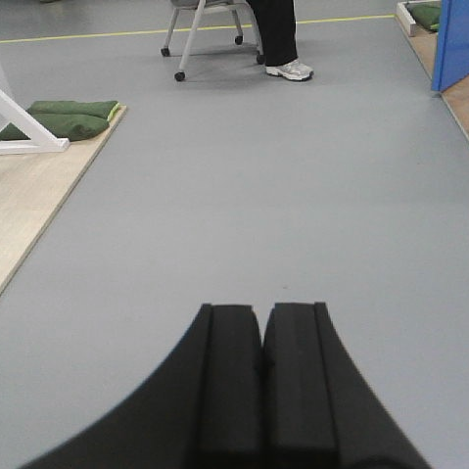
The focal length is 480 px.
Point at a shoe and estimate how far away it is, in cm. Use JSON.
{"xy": [293, 70], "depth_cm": 261.6}
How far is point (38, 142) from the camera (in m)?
2.089
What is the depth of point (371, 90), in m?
2.411
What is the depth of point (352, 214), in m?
1.592
